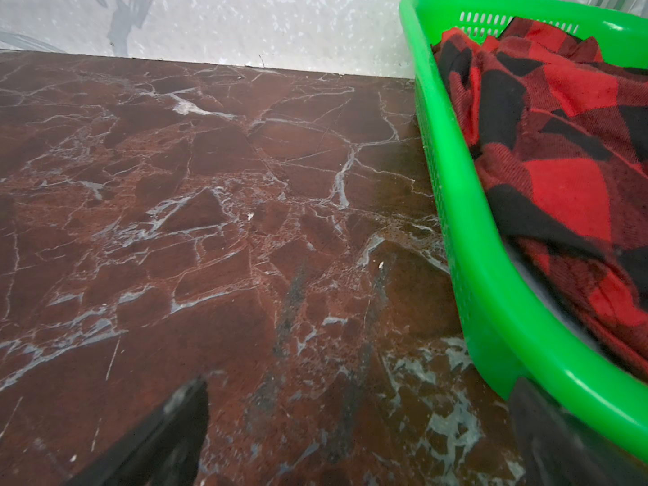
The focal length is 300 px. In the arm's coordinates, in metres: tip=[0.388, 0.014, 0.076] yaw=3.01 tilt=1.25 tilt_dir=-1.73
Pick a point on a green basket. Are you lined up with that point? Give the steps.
Green basket: at (458, 226)
Where the gripper would land if it went straight down: (341, 442)
Error right in the image: about 0.032 m
Error up in the image: about 0.037 m
Image right, in the arm's axes = (cos(yaw), sin(yaw)) = (cos(3.01), sin(3.01)) = (-0.991, 0.131)
Image up, in the arm's axes = (-sin(yaw), cos(yaw)) = (-0.131, -0.991)
Move = error right * image right + error up * image up = 0.032 * (-0.991, 0.131) + 0.037 * (-0.131, -0.991) = (-0.037, -0.032) m
Target = tip + move = (0.388, 0.014) + (-0.037, -0.032) = (0.351, -0.018) m
Distance to move = sqrt((-0.037)^2 + (-0.032)^2) = 0.049 m
Lined up (within 0.02 m)? 0.049 >= 0.02, so no
